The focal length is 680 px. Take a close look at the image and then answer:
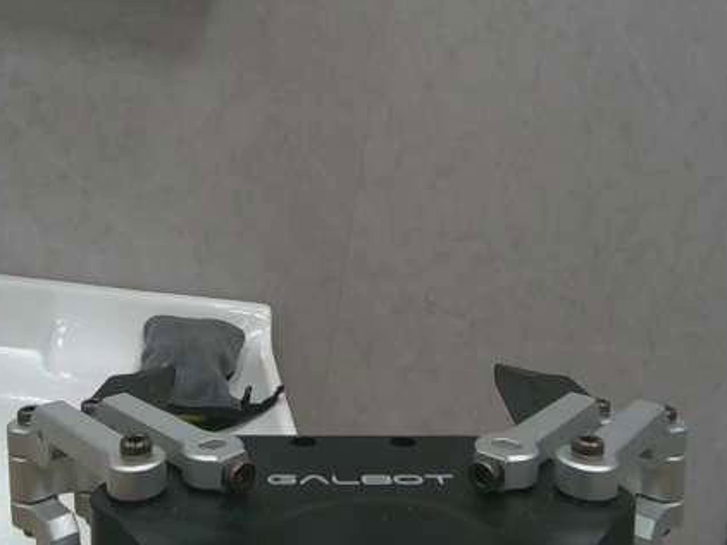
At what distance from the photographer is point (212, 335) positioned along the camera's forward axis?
64.7 centimetres

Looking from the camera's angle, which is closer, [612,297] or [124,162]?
[124,162]

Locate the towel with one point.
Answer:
(185, 356)

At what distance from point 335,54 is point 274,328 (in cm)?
30.6

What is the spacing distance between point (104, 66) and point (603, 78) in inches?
21.28

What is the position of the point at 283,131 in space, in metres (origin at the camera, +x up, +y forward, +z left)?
(0.148, 0.692, 0.085)

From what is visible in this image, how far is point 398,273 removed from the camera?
2.517ft

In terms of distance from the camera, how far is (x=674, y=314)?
85.9 centimetres

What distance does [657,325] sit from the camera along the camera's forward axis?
0.86 meters

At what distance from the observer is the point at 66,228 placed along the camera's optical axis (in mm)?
661

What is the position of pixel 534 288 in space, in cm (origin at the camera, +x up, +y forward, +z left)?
(-1.8, 81.0, -19.9)

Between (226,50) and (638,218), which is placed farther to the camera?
(638,218)

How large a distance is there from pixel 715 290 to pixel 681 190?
0.14 metres

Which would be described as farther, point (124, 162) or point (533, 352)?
point (533, 352)

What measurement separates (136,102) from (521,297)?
0.48 metres

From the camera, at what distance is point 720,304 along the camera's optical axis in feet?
2.85

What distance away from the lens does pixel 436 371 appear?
81.3 centimetres

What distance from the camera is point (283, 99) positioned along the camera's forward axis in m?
0.68
